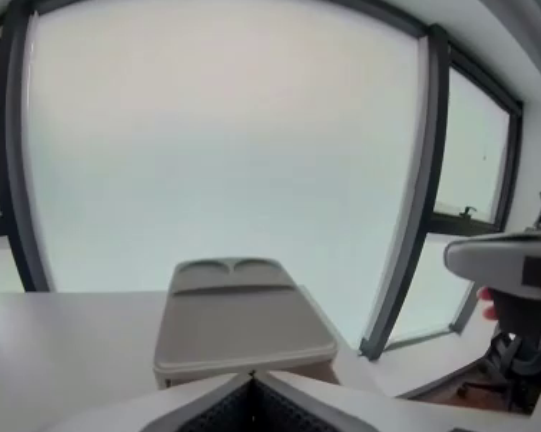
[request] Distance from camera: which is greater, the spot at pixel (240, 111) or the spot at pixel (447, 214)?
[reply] The spot at pixel (447, 214)
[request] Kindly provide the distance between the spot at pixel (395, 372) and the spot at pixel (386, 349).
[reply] 15cm
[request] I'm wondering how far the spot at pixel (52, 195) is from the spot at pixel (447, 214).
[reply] 176cm
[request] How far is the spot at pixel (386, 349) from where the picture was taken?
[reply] 108cm
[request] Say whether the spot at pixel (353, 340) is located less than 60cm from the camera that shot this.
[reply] No
